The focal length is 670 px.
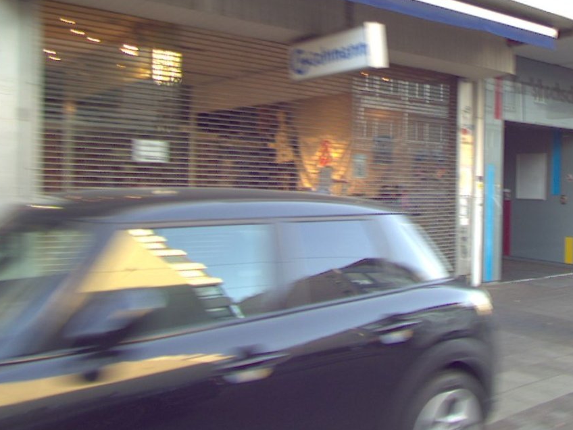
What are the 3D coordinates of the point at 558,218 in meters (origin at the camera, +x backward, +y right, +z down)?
(-12.34, 5.11, 0.07)

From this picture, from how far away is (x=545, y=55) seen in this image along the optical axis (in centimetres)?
1040

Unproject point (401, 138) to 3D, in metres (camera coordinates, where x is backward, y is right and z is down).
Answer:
(-8.51, 1.48, -0.94)

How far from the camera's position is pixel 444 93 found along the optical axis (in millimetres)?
9609

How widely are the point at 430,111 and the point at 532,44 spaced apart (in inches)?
69.7

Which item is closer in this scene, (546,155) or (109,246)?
(109,246)

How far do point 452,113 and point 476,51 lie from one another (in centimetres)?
123

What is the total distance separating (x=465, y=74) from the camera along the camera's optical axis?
9.28 metres

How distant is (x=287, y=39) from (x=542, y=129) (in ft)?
23.7

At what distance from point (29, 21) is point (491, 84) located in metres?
6.30

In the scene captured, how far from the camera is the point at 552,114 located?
10713mm

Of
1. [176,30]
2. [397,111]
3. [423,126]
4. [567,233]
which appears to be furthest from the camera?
[567,233]

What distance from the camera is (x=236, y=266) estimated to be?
13.2 feet

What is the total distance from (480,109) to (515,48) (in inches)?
38.9

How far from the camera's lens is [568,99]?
11.0 m

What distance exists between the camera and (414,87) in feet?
33.0

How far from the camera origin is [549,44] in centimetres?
960

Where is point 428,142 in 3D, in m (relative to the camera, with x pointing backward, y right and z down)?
(-8.91, 1.92, -0.94)

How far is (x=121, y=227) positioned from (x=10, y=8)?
413cm

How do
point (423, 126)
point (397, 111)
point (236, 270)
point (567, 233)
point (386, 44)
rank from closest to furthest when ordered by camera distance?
point (236, 270)
point (386, 44)
point (397, 111)
point (423, 126)
point (567, 233)

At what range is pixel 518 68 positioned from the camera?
10.1 metres

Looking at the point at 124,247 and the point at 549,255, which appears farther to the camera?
the point at 549,255

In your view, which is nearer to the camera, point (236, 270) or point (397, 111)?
point (236, 270)
